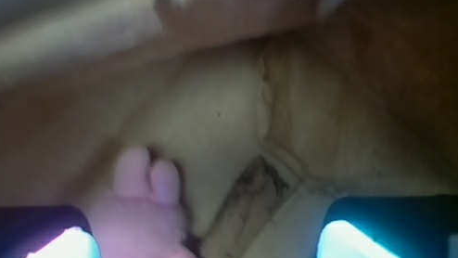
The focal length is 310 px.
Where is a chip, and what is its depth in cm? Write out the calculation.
Position in the image: (242, 212)
Edges: (222, 205), (259, 234)
Span in the image = √((259 − 222)² + (234 − 205)²) = 47 px
Real span ≈ 2.0 cm
Depth = focal length × real span ÷ span in the image = 310 × 2.0 ÷ 47 = 13.2 cm
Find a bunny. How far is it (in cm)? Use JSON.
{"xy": [148, 217], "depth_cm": 12.4}
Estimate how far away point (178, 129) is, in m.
0.148
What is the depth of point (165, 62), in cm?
13.9
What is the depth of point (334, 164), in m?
0.144
